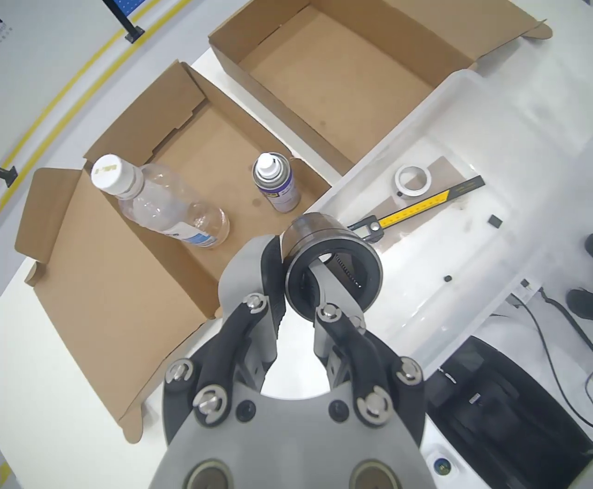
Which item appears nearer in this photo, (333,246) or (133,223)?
(333,246)

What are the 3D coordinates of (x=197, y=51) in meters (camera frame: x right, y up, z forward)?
(-0.633, 1.351, 1.389)

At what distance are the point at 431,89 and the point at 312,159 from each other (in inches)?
8.41

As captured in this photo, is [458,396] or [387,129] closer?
[387,129]

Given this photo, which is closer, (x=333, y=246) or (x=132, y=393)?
(x=333, y=246)

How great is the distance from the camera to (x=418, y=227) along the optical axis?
0.31 metres

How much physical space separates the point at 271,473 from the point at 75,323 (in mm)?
465

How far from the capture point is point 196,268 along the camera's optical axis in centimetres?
32.7

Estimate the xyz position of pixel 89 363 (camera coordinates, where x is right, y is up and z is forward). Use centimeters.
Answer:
(-32.9, -17.7, 33.6)

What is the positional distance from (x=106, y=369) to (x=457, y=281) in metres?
0.53

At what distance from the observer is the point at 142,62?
1449 mm

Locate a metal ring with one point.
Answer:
(324, 228)

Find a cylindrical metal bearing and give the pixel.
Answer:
(334, 253)

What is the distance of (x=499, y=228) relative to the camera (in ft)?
0.95

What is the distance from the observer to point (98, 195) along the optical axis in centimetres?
30.7

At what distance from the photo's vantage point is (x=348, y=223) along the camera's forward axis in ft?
1.04

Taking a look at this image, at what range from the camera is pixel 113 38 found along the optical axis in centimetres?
149.5

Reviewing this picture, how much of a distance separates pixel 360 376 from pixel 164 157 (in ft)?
1.43

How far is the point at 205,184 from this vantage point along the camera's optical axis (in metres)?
0.35
